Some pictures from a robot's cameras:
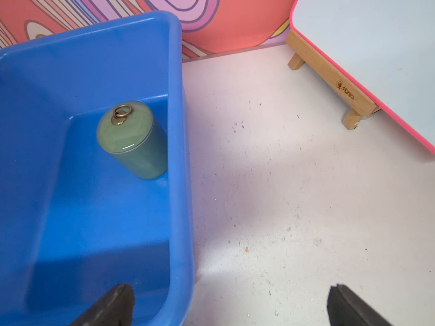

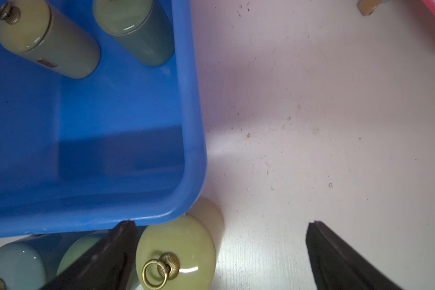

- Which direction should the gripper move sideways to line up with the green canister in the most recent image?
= left
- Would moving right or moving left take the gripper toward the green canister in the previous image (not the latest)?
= left
